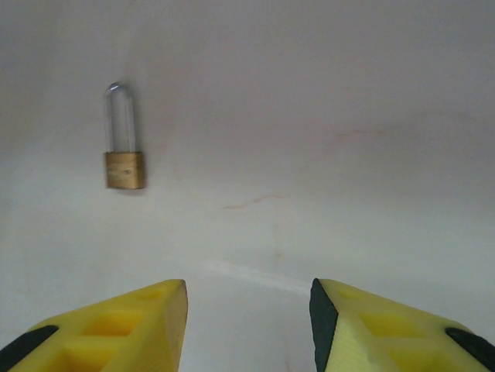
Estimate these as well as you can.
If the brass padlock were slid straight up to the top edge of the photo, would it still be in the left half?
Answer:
Yes
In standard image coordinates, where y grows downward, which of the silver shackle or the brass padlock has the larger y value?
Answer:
The brass padlock
